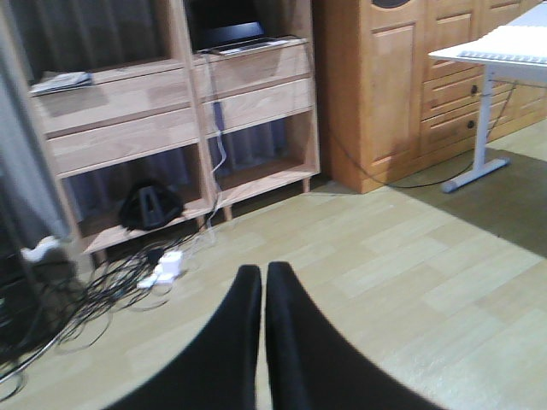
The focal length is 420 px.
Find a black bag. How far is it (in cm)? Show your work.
Position in the image: (149, 206)
Opposite edges: (138, 230), (165, 185)
Span in the image = sqrt((165 - 138)**2 + (230 - 185)**2) = 52 px
True span ~ 22.2 cm
Distance = focal length * true span / span in the image = 420 * 22.2 / 52 = 179.3 cm
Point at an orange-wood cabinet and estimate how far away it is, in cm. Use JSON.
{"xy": [385, 84], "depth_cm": 194.4}
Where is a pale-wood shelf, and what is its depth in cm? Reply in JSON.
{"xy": [128, 120], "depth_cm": 162.1}
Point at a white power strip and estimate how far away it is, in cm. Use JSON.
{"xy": [161, 266], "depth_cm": 167.7}
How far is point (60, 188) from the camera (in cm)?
160.0
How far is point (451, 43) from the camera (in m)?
2.069
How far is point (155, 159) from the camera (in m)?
2.064
